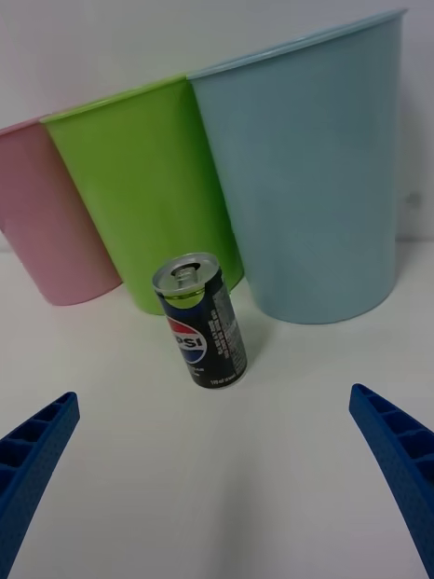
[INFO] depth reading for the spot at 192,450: 0.262m.
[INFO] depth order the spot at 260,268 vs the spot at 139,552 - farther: The spot at 260,268.
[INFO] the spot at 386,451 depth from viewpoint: 0.110m.
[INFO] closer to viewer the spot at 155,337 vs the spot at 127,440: The spot at 127,440.
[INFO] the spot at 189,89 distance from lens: 0.319m.
